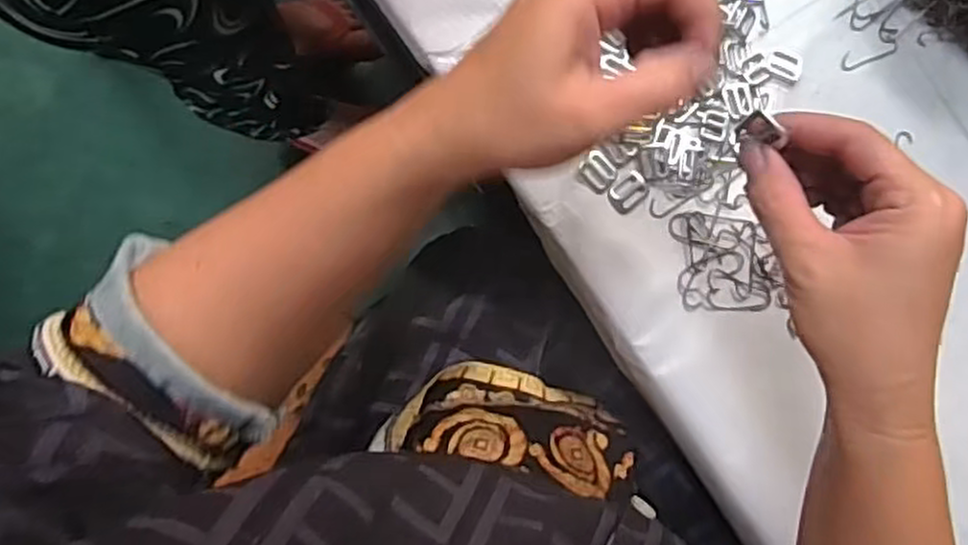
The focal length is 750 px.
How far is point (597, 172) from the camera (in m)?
0.449
